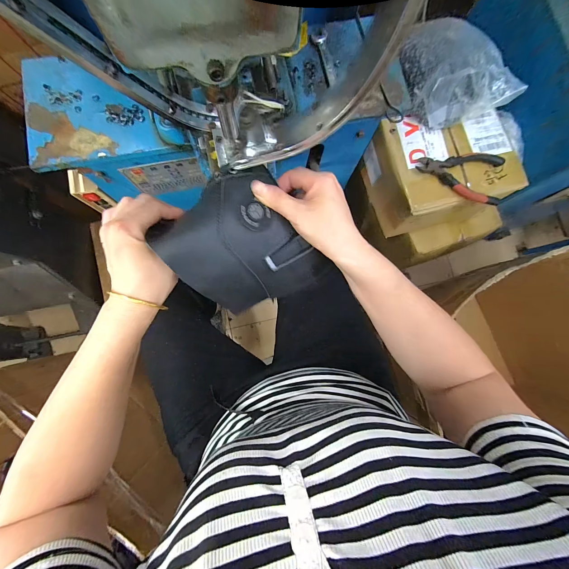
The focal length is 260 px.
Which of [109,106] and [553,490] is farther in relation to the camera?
[109,106]

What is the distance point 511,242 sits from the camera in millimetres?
1145

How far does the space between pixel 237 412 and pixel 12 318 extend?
3.600 ft

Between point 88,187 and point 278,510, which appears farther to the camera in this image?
point 88,187

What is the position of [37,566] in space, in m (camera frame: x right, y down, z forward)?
(-0.178, 0.203, 0.185)

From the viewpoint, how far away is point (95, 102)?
390mm

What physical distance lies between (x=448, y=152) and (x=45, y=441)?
2.211 feet

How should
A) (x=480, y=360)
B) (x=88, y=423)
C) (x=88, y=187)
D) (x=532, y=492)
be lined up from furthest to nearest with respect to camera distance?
(x=88, y=187) > (x=480, y=360) > (x=88, y=423) > (x=532, y=492)

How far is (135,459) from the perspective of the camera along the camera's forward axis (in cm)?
51.4

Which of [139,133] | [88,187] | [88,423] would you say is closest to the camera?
[88,423]

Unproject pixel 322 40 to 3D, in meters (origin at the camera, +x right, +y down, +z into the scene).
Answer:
(0.058, -0.373, 0.392)

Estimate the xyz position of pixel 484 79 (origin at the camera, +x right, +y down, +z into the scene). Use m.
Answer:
(0.323, -0.332, 0.416)

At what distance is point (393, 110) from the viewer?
0.41m

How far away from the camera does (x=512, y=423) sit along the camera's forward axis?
8.55 inches

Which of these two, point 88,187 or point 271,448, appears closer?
point 271,448

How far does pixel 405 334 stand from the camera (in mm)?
284

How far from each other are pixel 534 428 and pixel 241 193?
1.087ft

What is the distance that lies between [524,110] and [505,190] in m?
0.24

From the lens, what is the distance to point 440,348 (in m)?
0.28

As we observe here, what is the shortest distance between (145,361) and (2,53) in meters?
0.65

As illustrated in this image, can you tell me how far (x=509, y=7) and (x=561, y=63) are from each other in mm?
179

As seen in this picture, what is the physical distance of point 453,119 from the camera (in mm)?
454

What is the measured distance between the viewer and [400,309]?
0.886 ft
